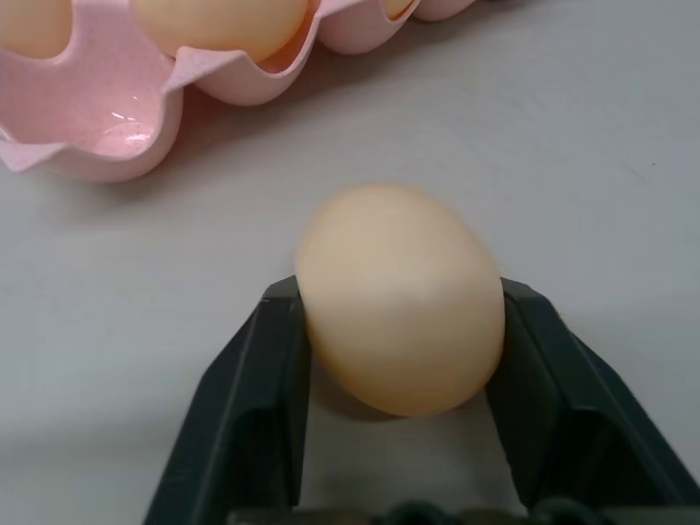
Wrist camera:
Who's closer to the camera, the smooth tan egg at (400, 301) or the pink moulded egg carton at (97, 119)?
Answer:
the smooth tan egg
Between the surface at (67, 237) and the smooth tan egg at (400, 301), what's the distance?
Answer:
around 9.4 centimeters
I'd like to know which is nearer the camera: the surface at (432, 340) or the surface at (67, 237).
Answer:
the surface at (432, 340)
